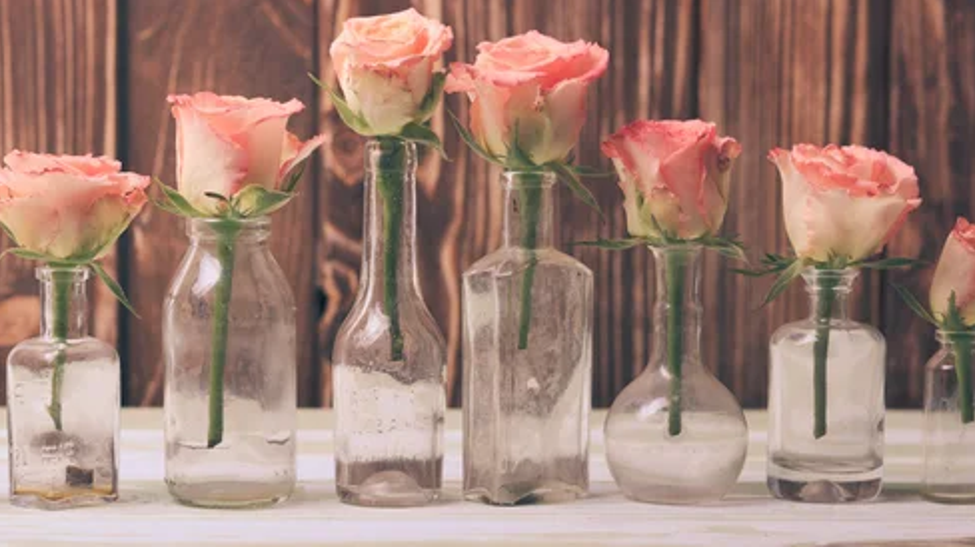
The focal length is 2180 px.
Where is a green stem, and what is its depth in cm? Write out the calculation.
Position in the image: (220, 336)
Endpoints: (212, 448), (228, 224)
Apparent size = √((228 - 212)² + (448 - 224)²) = 225 px
True size ≈ 8.0 cm
Distance from the camera = focal length × true size / apparent size = 2180 × 8.0 / 225 = 77.5 cm
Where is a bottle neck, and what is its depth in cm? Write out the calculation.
Position in the image: (390, 218)
Endpoints: (378, 300), (392, 138)
Apparent size = √((392 - 378)² + (300 - 138)²) = 163 px
True size ≈ 5.9 cm
Distance from the camera = focal length × true size / apparent size = 2180 × 5.9 / 163 = 78.9 cm
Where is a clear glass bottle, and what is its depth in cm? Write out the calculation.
Position in the image: (388, 356)
Endpoints: (388, 140), (388, 504)
Apparent size = 504 - 140 = 364 px
True size ≈ 13.1 cm
Distance from the camera = focal length × true size / apparent size = 2180 × 13.1 / 364 = 78.5 cm
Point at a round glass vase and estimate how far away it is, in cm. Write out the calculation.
Position in the image: (230, 370)
Endpoints: (226, 220), (230, 506)
Apparent size = √((230 - 226)² + (506 - 220)²) = 286 px
True size ≈ 10.3 cm
Distance from the camera = focal length × true size / apparent size = 2180 × 10.3 / 286 = 78.5 cm
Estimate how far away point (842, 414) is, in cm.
79.9
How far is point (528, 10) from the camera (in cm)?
99.1
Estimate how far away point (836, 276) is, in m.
0.795
